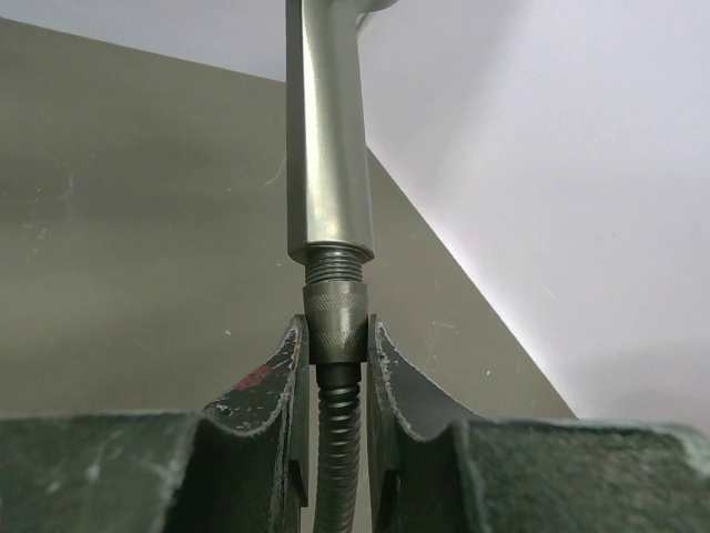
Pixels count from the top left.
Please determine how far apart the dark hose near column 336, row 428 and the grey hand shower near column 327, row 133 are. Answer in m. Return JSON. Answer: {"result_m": 0.098}
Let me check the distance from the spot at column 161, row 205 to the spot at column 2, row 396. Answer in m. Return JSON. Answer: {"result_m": 0.210}
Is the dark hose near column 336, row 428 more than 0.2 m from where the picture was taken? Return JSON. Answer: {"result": false}
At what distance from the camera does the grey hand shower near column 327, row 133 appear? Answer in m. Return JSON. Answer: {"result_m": 0.154}
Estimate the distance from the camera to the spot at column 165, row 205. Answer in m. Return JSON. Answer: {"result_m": 0.413}
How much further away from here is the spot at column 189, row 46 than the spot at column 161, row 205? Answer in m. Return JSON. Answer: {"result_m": 0.206}
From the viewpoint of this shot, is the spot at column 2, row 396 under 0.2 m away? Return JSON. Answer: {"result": false}
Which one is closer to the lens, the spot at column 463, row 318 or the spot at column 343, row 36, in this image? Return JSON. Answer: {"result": "spot at column 343, row 36"}
